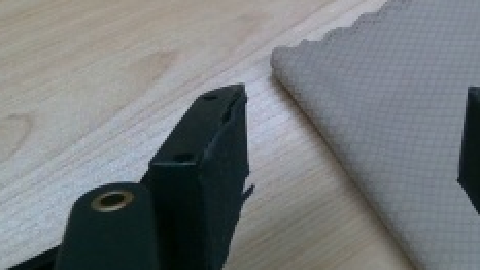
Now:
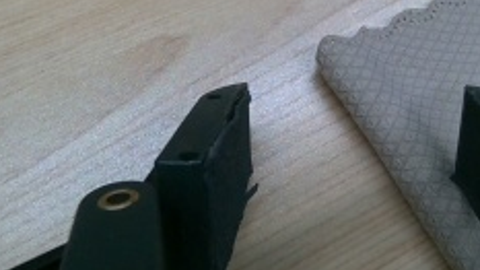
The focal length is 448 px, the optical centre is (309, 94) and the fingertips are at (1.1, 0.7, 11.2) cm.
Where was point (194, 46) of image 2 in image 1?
[182, 58]
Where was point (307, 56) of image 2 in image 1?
[265, 63]
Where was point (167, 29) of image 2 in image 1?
[161, 47]
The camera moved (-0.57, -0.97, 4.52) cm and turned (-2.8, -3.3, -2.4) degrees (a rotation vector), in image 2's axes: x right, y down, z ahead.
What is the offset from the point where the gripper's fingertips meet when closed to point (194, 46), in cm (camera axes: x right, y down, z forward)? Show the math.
In image 1: (182, 58)
Lens distortion: small
With the camera's turn undone = (182, 58) rotated by (2.8, 3.3, 2.4) degrees = (211, 32)
Parallax in x = 211 - 194 = 17 px
Pixels from centre = 211 - 309 = -98 px
Depth = (focal length * move right - pixels from centre * move ahead) / parallax = (448 * (-0.57) - (-98) * 4.52) / 17 = (-255.36 - (-442.96)) / 17 = 187.6 / 17 = 11.0 cm
Right of the camera = (x - centre x) * depth / focal length = (194 - 309) * 11.0 / 448 = -2.8 cm
Down from the camera = (y - centre y) * depth / focal length = (46 - 94) * 11.0 / 448 = -1.2 cm
From the fingertips = (right, down, depth) - fingertips = (-2.8, -1.2, 11.0) - (1.1, 0.7, 11.2) = (-3.9, -1.9, -0.2) cm
Between the fingers? maybe
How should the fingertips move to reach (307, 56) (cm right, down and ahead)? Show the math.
In image 1: (265, 63)
Lens distortion: small
With the camera's turn undone = (265, 63) rotated by (2.8, 3.3, 2.4) degrees = (293, 40)
Parallax in y = 40 - 56 = -16 px
Pixels from centre = 40 - 94 = -54 px
Depth = (focal length * move down - pixels from centre * move ahead) / parallax = (448 * (-0.97) - (-54) * 4.52) / (-16) = (-434.56 - (-244.08)) / (-16) = -190.48 / (-16) = 11.9 cm
Right of the camera = (x - centre x) * depth / focal length = (307 - 309) * 11.9 / 448 = -0.1 cm
Down from the camera = (y - centre y) * depth / focal length = (56 - 94) * 11.9 / 448 = -1.0 cm
From the fingertips = (right, down, depth) - fingertips = (-0.1, -1.0, 11.9) - (1.1, 0.7, 11.2) = (-1.2, -1.7, 0.7) cm
Between the fingers? maybe
